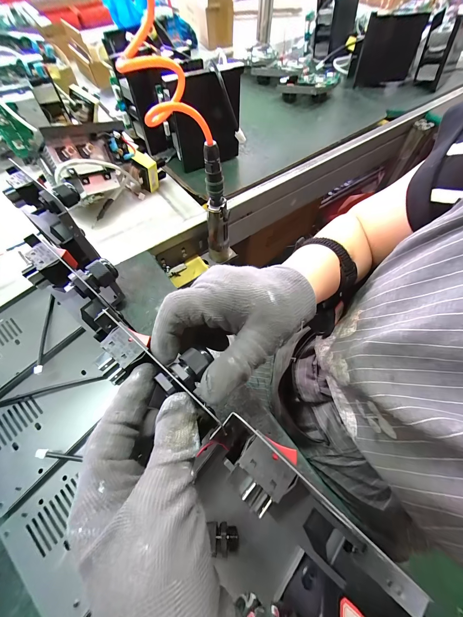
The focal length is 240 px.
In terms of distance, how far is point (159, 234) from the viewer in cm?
45.9

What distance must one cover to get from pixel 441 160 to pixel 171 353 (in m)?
0.275

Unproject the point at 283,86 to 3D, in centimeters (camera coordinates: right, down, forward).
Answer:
(14.2, -60.7, 66.5)

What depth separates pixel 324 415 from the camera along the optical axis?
12.62 inches

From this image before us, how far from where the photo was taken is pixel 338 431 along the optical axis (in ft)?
1.025

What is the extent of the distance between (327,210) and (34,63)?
136.2cm

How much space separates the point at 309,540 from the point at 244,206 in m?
0.501

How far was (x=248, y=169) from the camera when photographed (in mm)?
559

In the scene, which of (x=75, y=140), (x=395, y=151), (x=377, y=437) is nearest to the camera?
(x=377, y=437)

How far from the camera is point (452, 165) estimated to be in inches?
7.87

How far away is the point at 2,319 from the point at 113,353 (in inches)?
11.94

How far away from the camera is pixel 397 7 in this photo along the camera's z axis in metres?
1.092

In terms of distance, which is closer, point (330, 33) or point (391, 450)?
point (391, 450)

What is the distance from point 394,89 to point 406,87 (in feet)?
0.100

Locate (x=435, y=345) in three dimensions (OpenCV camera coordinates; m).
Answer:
(0.147, 0.026, 0.176)

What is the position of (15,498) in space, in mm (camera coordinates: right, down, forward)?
(-215, 189, 242)

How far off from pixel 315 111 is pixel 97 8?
5.424 ft

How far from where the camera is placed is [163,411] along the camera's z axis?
14.1 cm

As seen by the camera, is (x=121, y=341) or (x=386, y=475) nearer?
(x=121, y=341)

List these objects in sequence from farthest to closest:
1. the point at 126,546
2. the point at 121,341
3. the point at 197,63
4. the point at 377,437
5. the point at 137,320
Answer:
the point at 197,63
the point at 137,320
the point at 377,437
the point at 121,341
the point at 126,546

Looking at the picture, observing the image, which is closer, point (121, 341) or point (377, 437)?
point (121, 341)

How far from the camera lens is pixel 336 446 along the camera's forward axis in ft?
1.043

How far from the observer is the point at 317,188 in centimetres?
62.4
